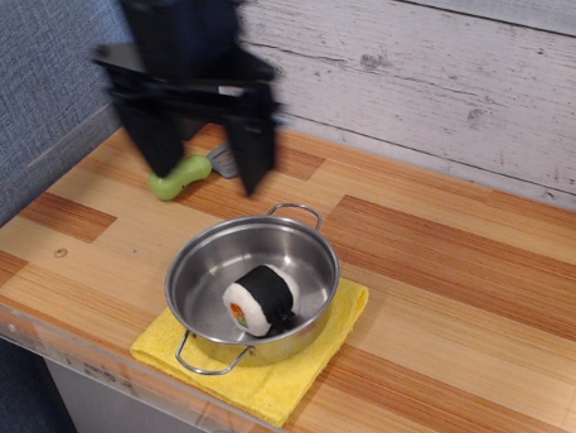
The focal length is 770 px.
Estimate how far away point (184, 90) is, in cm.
37.1
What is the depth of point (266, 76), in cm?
33.5
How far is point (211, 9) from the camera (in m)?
0.343
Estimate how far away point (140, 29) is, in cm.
33.3
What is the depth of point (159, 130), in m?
0.393
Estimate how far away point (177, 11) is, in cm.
32.3
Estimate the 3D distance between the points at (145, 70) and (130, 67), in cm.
1.1
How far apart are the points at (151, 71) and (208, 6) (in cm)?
3.9
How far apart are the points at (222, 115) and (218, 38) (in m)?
0.035
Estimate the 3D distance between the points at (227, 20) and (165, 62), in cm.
3.8
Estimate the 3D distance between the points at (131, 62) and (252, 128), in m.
0.068
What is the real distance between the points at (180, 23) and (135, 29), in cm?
2.3
